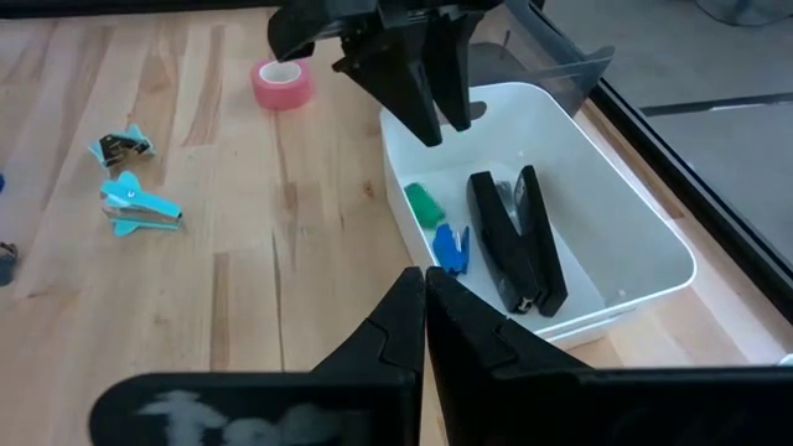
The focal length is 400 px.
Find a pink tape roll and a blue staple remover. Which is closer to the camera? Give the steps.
Pink tape roll: pixel (281, 82), depth ≈ 40.3 cm
Blue staple remover: pixel (136, 209), depth ≈ 29.8 cm
Compare the depths: 29.8 < 40.3
Closer to the camera: blue staple remover
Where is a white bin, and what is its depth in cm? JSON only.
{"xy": [626, 259], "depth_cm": 26.7}
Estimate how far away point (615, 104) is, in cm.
43.0
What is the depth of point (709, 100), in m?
2.072
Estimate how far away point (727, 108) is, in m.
2.044
